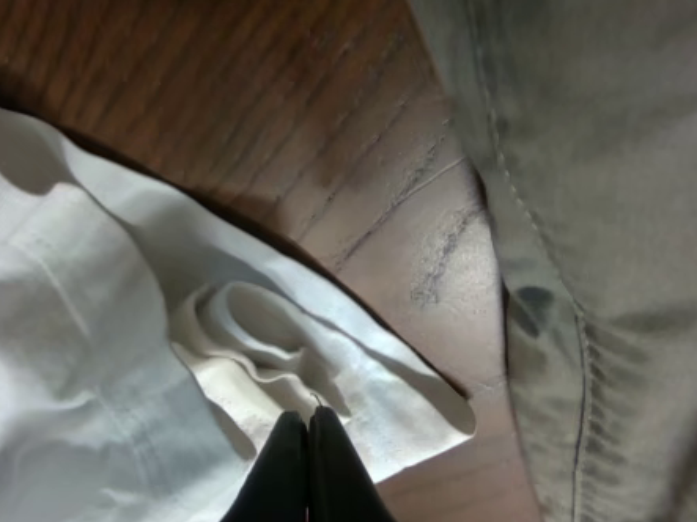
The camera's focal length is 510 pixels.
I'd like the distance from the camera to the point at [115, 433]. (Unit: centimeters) 15 centimeters
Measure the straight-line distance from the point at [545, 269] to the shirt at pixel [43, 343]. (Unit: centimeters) 13 centimeters
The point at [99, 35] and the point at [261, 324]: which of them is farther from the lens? the point at [261, 324]
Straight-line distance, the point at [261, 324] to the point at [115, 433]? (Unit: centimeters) 6 centimeters
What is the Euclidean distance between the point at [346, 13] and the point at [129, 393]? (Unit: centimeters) 11 centimeters
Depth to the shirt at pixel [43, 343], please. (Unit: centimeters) 13 centimeters
